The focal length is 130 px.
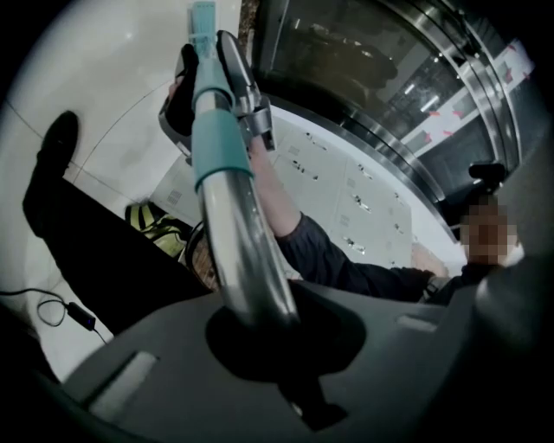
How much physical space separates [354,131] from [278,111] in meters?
0.52

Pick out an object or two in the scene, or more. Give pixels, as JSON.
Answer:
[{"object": "teal sleeve", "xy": [216, 138]}, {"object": "pole", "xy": [248, 250]}]

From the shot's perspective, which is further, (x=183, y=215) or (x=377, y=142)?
(x=377, y=142)

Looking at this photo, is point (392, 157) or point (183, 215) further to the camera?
point (392, 157)

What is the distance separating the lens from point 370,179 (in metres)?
0.81

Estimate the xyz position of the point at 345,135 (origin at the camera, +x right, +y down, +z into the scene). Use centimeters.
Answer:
(44.3, -55.9, 70.7)

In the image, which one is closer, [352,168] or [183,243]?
[183,243]

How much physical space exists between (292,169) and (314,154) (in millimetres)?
206

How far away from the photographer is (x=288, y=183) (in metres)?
0.65

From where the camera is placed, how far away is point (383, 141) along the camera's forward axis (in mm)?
758

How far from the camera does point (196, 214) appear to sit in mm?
507

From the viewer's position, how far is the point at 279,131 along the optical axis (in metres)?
0.72

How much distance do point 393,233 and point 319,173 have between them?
0.69 m

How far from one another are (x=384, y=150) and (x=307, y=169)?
66.9 cm

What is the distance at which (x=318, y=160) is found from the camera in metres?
0.73

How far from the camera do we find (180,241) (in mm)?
621

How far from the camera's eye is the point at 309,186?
2.210 feet

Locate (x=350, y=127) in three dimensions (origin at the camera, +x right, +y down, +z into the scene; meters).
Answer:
(0.483, -0.625, 0.699)
